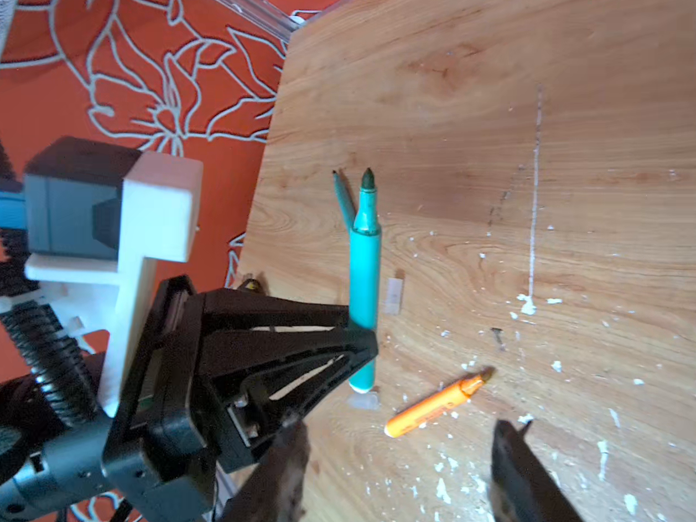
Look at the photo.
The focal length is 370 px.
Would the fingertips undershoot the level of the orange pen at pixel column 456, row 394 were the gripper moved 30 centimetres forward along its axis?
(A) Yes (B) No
B
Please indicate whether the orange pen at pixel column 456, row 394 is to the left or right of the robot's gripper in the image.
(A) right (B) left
A
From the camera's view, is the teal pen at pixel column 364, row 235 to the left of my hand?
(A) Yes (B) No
A
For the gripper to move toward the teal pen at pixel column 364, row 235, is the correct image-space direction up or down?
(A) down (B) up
B
